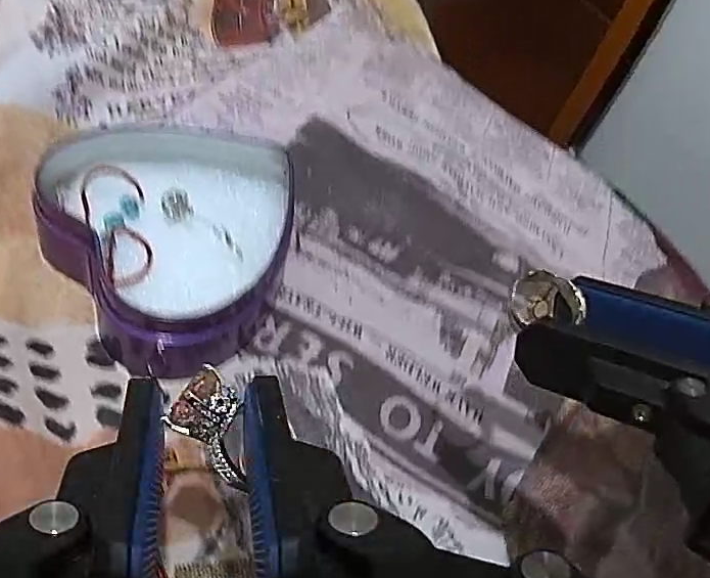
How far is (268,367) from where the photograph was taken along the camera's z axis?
21.8 centimetres

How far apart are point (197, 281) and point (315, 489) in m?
0.13

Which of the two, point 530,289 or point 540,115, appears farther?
point 540,115

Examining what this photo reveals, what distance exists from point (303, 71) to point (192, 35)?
7.3 centimetres

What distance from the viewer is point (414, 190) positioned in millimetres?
302

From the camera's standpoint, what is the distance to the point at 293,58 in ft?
1.16

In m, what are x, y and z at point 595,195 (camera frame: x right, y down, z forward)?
(0.152, -0.054, 0.370)

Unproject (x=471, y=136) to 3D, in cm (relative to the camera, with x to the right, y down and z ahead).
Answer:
(7.0, -8.6, 35.3)

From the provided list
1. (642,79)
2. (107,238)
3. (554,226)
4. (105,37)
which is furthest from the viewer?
(642,79)

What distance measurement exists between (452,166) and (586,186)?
10.6 centimetres

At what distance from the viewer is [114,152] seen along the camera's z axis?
0.754 ft

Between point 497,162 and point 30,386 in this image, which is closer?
point 30,386

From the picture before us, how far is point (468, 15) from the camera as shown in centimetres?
191.9

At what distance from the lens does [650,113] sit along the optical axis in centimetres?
116.8

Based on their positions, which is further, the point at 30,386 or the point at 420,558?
the point at 30,386

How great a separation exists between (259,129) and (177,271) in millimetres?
116

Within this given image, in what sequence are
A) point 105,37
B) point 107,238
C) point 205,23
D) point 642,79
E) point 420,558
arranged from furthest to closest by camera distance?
point 642,79, point 205,23, point 105,37, point 107,238, point 420,558

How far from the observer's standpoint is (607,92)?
48.05 inches

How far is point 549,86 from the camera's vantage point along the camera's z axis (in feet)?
5.86

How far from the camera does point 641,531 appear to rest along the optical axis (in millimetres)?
214

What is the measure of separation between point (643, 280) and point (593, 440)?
5.11 inches

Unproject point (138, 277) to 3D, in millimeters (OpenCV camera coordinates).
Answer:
(-73, -3, 204)

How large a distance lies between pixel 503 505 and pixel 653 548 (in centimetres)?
7.1
